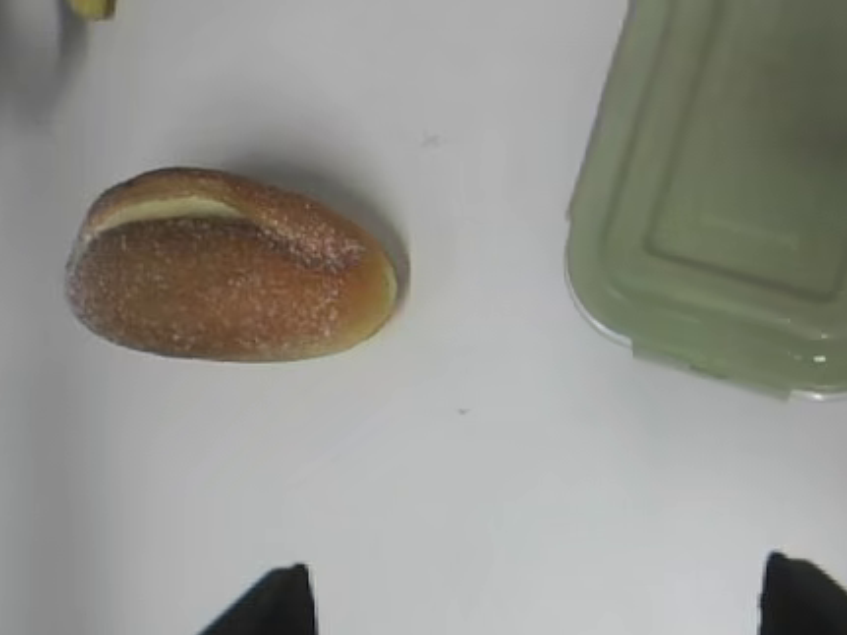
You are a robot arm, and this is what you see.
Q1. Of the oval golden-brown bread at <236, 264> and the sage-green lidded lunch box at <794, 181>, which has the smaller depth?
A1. the sage-green lidded lunch box

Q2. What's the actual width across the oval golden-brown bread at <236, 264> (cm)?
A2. 5.9 cm

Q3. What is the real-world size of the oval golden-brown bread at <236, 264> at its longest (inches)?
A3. 4.2 in

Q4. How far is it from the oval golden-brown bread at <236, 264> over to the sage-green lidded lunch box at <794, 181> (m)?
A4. 0.170 m

